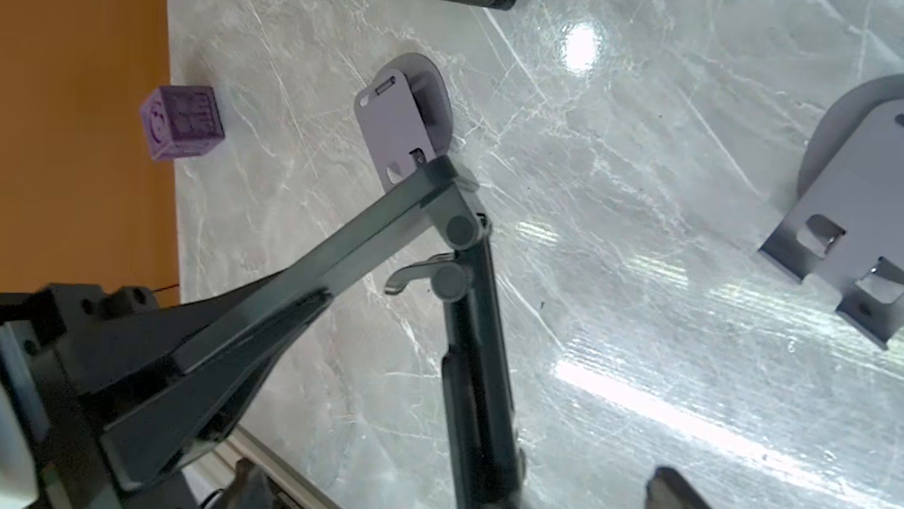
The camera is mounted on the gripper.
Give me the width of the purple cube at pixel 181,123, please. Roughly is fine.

77 mm

